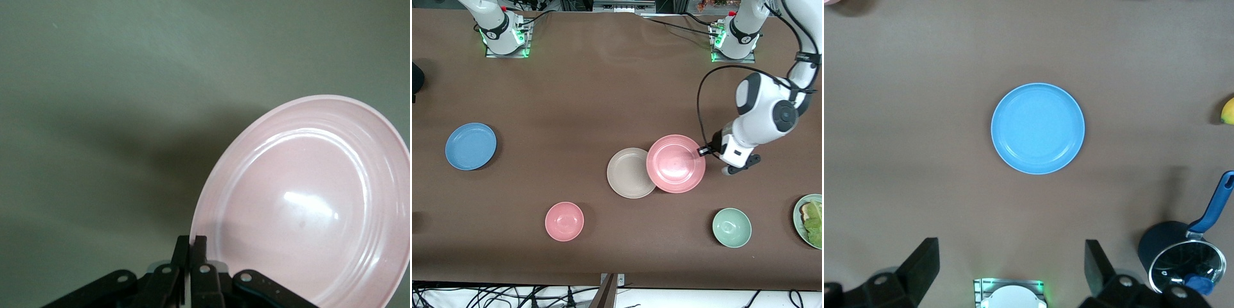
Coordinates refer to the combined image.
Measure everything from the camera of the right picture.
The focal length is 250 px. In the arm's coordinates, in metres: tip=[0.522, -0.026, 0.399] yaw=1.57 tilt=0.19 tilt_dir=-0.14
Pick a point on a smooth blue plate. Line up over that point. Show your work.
Smooth blue plate: pixel (1038, 128)
Going straight down, the gripper lands at: (1028, 128)
Gap right in the image ~ 0.022 m
Gap up in the image ~ -0.001 m
Image right, in the arm's axes = (cos(yaw), sin(yaw)) = (cos(1.57), sin(1.57)) = (0.001, 1.000)
Image up, in the arm's axes = (-sin(yaw), cos(yaw)) = (-1.000, 0.001)
Move = gap right * image right + gap up * image up = 0.022 * (0.001, 1.000) + (-0.001) * (-1.000, 0.001) = (0.001, 0.022) m
Goal = tip + move = (0.522, -0.026) + (0.001, 0.022) = (0.523, -0.004) m
Distance to move = sqrt(0.001**2 + 0.022**2) = 0.022 m
Lined up before the move (within 0.02 m)? 0.022 >= 0.02, so no
